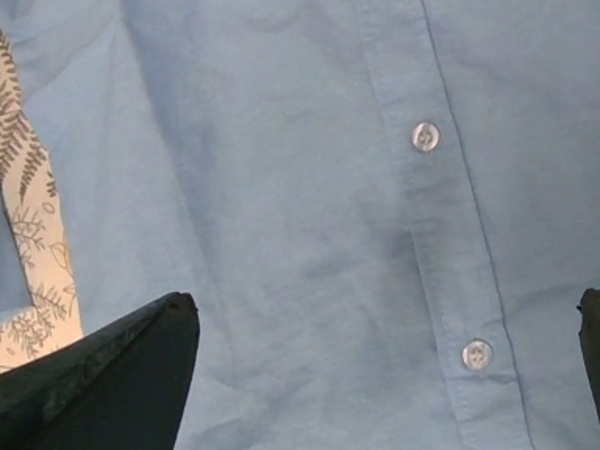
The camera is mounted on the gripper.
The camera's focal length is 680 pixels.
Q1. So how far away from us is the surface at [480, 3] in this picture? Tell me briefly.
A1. 26.5 cm.

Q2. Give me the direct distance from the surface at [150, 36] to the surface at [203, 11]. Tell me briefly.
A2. Somewhere around 3.1 cm.

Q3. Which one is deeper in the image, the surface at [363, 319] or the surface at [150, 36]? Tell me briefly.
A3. Probably the surface at [150, 36].

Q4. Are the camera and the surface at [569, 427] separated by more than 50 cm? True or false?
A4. False

